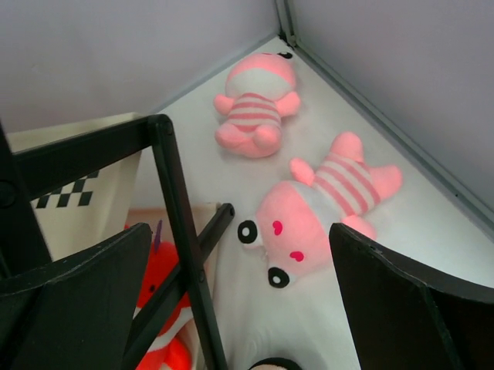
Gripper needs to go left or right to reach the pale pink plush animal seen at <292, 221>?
right
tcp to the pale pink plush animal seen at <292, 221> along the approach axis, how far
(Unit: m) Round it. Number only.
0.10
